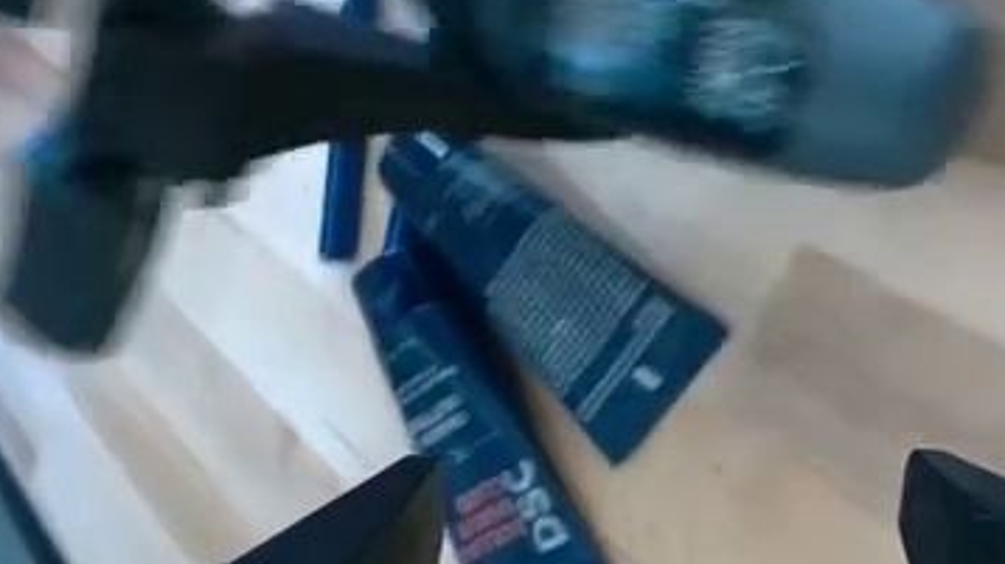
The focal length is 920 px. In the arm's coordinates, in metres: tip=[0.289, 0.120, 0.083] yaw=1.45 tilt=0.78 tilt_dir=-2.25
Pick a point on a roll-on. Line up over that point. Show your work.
Roll-on: at (680, 35)
Where the gripper would land: (962, 454)
Offset right in the picture ≈ -0.018 m
Offset up in the picture ≈ 0.067 m
Picture right, in the arm's axes = (cos(yaw), sin(yaw)) = (cos(1.45), sin(1.45)) = (0.121, 0.993)
Picture up, in the arm's axes = (-sin(yaw), cos(yaw)) = (-0.993, 0.121)
Move = offset right × picture right + offset up × picture up = -0.018 × (0.121, 0.993) + 0.067 × (-0.993, 0.121) = (-0.069, -0.010) m
Goal = tip + move = (0.289, 0.120) + (-0.069, -0.010) = (0.220, 0.110) m
Length of the move = √((-0.069)² + (-0.010)²) = 0.070 m
Lined up before moving (within 0.02 m)? 0.070 ≥ 0.02, so no
